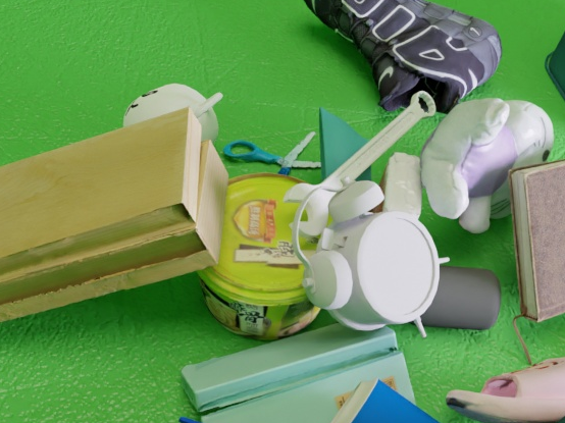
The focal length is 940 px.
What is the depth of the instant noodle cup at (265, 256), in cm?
86.4
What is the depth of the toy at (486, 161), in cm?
92.2
